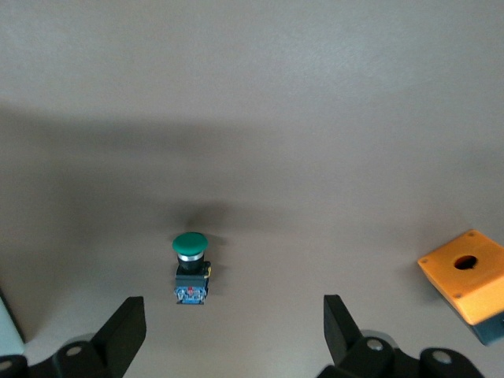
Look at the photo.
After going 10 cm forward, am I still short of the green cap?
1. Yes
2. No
1
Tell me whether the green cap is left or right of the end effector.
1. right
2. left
2
